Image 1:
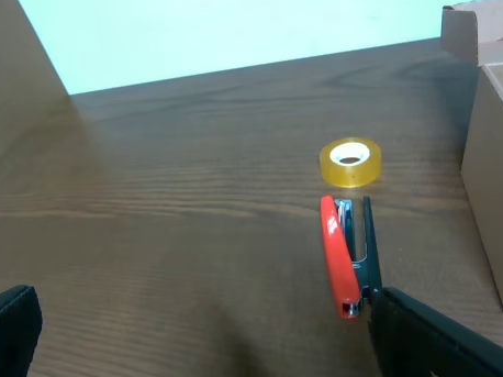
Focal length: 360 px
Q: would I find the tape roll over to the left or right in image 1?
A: Right
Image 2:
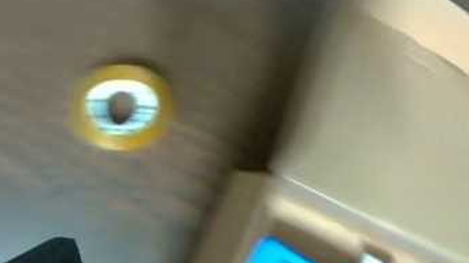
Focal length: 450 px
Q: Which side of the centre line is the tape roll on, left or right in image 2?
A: Left
